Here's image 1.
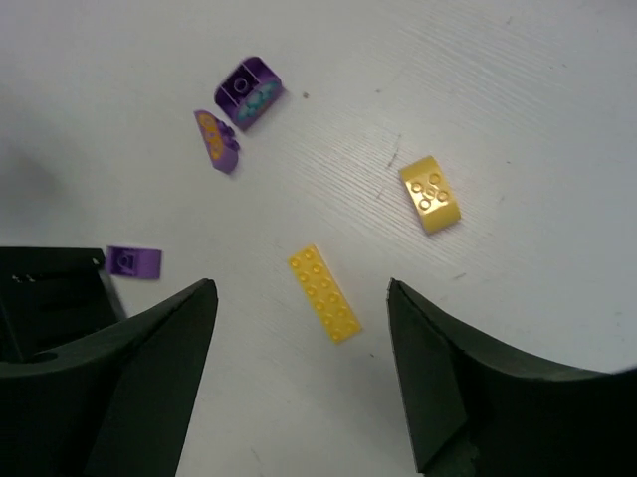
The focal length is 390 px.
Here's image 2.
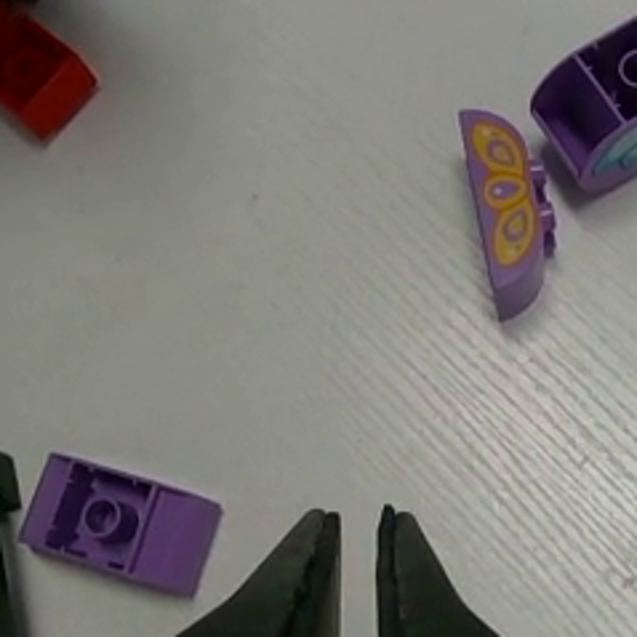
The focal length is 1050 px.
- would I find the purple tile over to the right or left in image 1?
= left
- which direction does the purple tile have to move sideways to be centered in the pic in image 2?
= left
